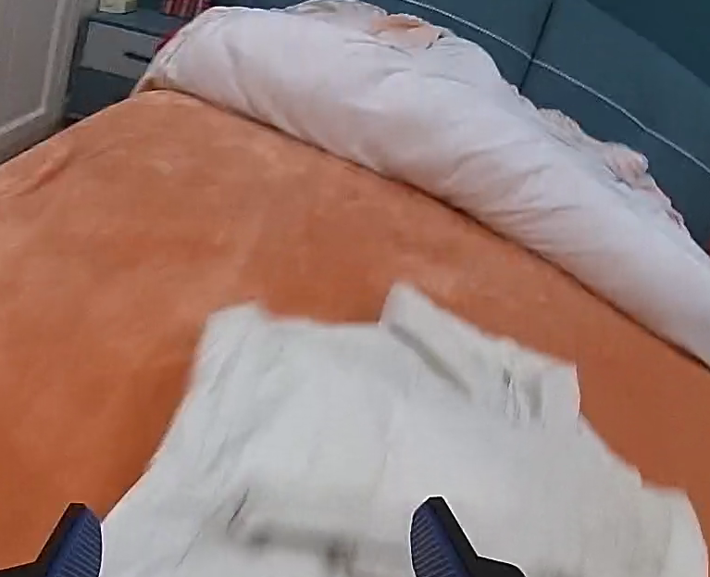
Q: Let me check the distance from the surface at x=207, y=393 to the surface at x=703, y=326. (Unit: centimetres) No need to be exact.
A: Approx. 107 centimetres
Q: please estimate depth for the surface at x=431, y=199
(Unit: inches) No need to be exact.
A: Approx. 43 inches
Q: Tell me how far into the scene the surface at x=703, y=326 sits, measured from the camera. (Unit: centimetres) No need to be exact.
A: Approx. 104 centimetres
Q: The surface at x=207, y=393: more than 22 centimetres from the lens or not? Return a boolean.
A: True
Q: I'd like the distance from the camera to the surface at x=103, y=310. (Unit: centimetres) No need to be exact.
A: Approx. 47 centimetres
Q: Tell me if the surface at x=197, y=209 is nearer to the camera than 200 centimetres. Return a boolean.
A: True
